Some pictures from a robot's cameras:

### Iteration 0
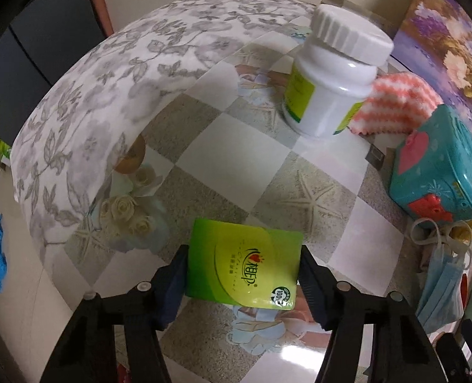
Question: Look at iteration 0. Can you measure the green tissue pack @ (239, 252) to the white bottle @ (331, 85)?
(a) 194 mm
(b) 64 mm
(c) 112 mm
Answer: c


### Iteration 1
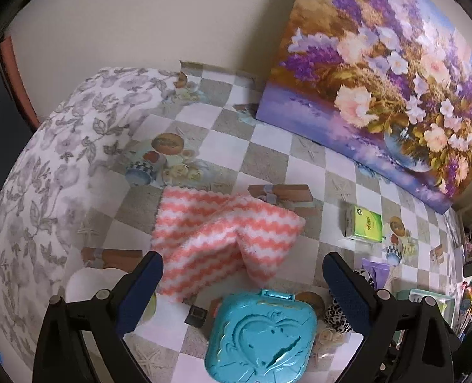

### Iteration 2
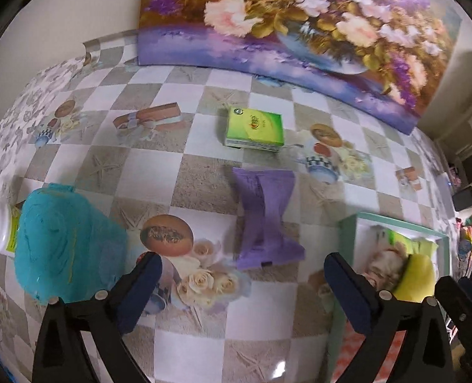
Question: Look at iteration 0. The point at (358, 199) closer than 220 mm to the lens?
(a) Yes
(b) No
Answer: a

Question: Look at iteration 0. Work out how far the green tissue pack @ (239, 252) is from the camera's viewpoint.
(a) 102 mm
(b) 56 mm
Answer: a


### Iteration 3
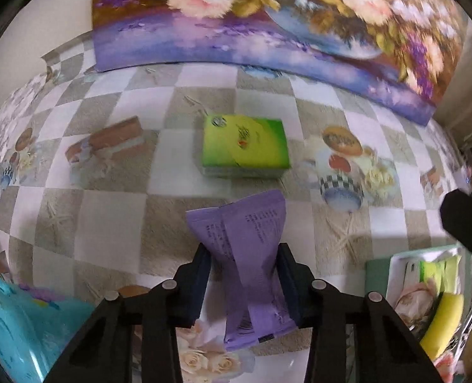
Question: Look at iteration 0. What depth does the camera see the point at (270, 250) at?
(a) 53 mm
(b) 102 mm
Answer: b

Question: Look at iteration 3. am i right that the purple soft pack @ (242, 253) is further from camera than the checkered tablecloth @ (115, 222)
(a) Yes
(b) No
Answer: b


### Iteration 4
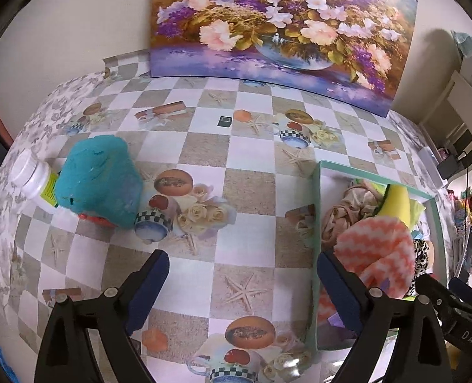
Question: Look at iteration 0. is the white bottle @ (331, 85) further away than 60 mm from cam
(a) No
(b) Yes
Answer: b

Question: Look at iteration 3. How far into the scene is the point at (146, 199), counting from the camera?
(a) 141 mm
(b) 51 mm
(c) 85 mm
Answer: a

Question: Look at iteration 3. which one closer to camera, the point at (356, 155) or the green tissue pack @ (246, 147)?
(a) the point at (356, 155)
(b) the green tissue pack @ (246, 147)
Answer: b

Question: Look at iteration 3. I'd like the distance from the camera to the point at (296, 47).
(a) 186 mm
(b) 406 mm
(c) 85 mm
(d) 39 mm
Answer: a

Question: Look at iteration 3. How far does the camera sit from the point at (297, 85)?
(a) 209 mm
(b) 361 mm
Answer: a

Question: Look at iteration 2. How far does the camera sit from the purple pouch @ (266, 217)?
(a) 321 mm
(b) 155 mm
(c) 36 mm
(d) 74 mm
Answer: b

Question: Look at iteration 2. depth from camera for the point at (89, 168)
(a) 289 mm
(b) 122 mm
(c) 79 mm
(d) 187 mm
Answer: d

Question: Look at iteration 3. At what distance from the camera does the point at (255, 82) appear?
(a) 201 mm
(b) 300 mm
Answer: a

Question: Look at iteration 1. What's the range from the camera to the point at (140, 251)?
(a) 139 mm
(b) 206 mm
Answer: b

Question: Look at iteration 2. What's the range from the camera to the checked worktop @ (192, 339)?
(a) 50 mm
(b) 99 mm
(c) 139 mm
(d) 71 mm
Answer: c

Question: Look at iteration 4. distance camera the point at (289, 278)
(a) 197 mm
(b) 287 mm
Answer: a

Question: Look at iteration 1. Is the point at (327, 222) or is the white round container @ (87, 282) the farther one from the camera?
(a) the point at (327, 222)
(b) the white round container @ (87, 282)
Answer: a

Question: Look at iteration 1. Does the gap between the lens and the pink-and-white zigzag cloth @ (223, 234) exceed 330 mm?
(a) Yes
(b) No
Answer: b

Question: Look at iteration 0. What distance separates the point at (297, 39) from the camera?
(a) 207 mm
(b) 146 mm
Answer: a

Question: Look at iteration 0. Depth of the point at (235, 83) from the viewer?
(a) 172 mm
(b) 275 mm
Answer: a

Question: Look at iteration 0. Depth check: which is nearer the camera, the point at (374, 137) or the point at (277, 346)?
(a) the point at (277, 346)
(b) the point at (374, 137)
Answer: a

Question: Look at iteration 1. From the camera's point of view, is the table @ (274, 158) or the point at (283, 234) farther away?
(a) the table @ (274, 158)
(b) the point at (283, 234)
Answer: a

